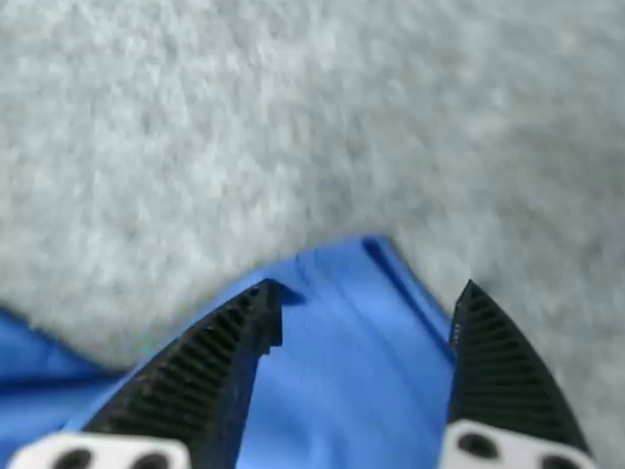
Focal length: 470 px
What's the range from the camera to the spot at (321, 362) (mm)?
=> 132 mm.
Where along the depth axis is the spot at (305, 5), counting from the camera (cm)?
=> 9.6 cm.
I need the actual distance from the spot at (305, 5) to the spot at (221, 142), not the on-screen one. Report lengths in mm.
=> 35 mm.
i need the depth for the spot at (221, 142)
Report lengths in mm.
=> 110 mm.
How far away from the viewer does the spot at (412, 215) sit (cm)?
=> 11.7 cm.
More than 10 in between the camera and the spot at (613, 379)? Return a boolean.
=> False
